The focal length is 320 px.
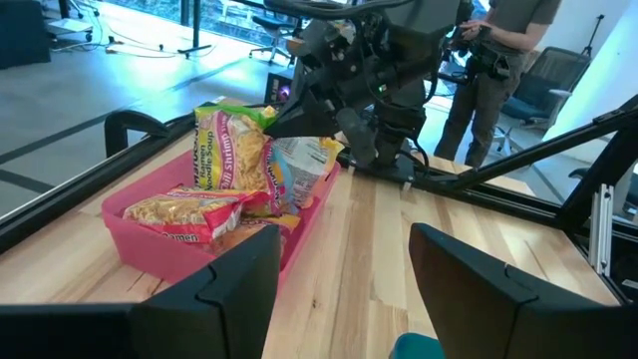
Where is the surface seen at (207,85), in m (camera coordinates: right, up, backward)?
(-1.152, 0.989, -3.274)

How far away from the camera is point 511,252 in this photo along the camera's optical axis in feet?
1.638

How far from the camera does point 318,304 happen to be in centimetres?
33.9

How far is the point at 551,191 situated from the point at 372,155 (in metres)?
3.229

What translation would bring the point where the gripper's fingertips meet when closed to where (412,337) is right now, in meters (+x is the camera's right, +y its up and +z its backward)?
(0.061, -0.102, -0.141)

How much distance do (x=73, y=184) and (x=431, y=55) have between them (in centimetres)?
43.4

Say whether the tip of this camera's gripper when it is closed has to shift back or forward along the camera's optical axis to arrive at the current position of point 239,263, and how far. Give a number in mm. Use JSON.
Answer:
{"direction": "back", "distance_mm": 35}

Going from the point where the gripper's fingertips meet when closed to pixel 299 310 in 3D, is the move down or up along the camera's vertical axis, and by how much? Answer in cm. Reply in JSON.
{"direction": "down", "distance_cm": 11.1}

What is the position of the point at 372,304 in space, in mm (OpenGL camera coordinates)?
(56, -134, -355)

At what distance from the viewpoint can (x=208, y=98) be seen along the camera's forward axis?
2980 millimetres

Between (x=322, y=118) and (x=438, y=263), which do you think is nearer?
(x=438, y=263)

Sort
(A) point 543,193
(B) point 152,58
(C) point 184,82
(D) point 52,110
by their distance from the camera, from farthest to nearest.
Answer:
(B) point 152,58 → (C) point 184,82 → (A) point 543,193 → (D) point 52,110

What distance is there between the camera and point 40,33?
2793 millimetres

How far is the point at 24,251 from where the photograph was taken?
0.312m

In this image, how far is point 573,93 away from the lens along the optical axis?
3588mm

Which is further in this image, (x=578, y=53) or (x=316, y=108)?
(x=578, y=53)

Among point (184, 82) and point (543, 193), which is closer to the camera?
point (543, 193)

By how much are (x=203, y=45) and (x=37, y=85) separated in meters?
2.288

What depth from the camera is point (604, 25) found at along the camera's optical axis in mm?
3428

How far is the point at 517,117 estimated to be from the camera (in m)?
3.315

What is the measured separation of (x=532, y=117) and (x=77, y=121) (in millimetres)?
3986

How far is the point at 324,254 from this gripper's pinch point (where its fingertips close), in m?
0.303

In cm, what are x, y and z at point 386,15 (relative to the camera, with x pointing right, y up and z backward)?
(5.7, 14.6, -28.0)

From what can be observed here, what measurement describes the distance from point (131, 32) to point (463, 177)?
465.3 cm

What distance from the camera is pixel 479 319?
0.228 ft

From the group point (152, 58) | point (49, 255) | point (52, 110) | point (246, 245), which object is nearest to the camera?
point (246, 245)

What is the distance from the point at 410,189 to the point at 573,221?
0.301 m
